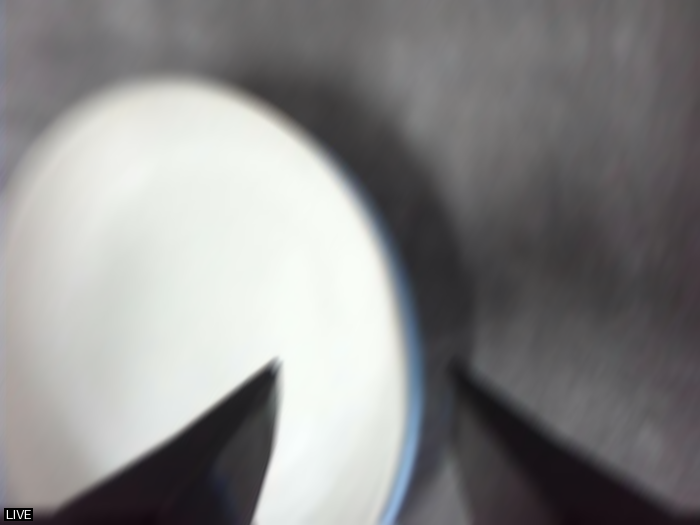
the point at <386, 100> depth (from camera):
19.2 cm
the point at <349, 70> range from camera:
20.1 cm
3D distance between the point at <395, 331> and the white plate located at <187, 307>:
10.6 cm
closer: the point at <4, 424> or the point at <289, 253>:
The point at <289, 253>
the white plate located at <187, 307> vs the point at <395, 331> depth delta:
6.2 cm
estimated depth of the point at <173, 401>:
21.5 cm
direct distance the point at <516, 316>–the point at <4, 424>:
23.1 cm
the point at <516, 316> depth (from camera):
16.3 cm
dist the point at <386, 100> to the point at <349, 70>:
2.3 cm
